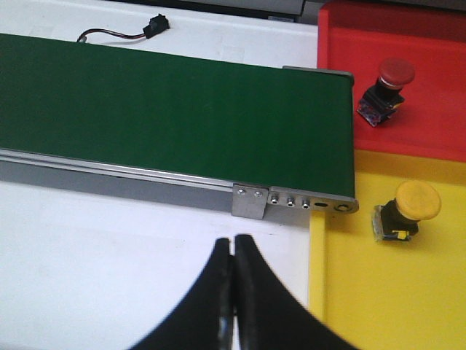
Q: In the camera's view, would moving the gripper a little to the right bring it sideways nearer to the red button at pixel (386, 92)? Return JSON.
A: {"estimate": "yes"}
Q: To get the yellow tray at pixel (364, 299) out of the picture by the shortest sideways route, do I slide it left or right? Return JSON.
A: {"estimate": "right"}
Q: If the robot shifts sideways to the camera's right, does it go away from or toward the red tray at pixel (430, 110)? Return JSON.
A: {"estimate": "toward"}
